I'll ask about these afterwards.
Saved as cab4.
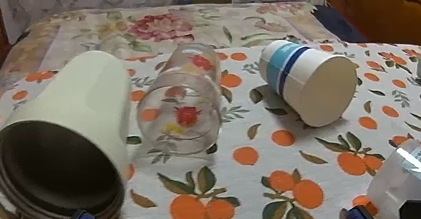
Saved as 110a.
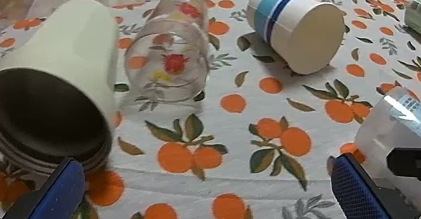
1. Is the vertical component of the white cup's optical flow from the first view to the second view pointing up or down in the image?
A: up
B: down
A
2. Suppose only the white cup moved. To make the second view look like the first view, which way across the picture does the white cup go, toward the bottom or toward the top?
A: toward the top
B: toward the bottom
B
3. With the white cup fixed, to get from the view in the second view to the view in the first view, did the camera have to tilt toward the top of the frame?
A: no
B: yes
B
